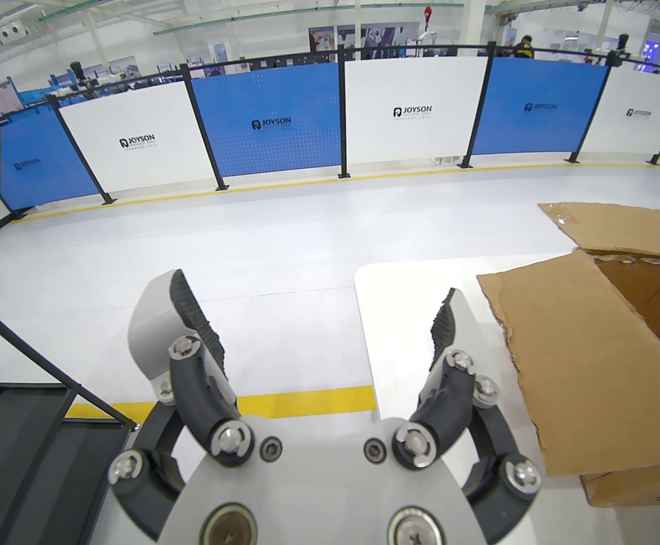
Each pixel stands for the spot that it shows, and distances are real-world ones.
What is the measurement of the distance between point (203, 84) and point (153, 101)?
512 mm

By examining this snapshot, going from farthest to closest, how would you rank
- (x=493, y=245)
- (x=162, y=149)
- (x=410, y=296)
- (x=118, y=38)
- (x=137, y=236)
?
1. (x=118, y=38)
2. (x=162, y=149)
3. (x=137, y=236)
4. (x=493, y=245)
5. (x=410, y=296)

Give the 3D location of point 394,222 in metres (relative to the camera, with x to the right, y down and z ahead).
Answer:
(0.598, -0.418, 1.920)

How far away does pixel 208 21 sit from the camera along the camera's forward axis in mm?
5956

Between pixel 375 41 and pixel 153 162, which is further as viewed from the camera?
pixel 375 41

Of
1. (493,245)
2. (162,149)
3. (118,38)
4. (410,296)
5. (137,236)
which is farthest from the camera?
(118,38)

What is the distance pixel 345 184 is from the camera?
2.536m

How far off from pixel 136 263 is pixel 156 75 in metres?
1.787

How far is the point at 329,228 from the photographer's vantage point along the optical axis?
1.913 metres

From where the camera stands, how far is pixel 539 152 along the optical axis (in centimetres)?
263.5

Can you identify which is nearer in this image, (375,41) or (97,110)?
(97,110)

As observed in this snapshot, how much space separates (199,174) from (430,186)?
2391 mm

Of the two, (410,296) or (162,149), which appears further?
(162,149)

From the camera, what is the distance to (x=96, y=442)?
33.68 inches

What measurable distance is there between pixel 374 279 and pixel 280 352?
762mm

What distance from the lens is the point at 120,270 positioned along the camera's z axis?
1.694 metres

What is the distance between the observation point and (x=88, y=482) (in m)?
0.754

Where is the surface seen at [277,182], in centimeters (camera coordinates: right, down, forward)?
(-44.8, -102.3, 269.6)

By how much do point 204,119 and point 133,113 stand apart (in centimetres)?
67.2

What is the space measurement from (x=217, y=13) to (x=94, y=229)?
762.7 cm

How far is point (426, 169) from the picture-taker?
2.734 metres

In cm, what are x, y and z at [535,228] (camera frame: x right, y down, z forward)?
(161.2, -35.5, 175.2)

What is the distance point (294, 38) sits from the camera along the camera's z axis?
270.63 inches
